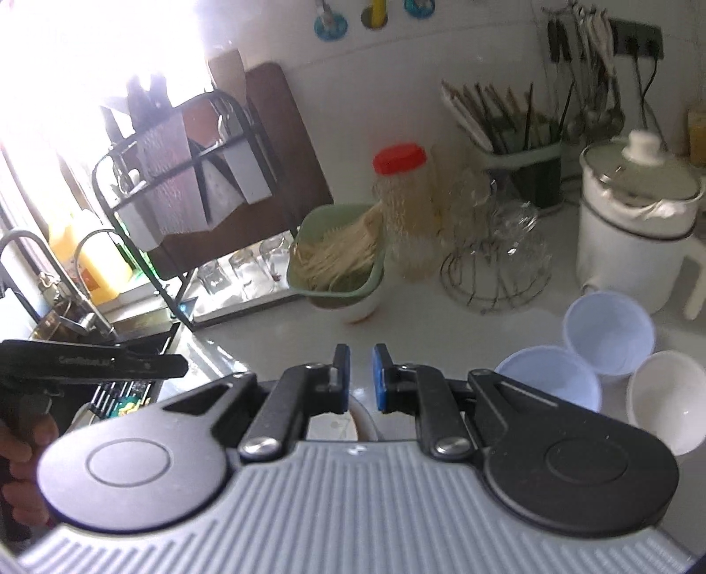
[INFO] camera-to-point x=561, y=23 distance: 0.368 m.
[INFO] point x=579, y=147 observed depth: 0.501 m.
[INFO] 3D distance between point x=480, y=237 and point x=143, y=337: 0.741 m.
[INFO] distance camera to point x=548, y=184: 0.502 m.
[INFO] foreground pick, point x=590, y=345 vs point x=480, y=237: Point x=590, y=345.
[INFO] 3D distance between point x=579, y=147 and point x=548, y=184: 0.126 m.
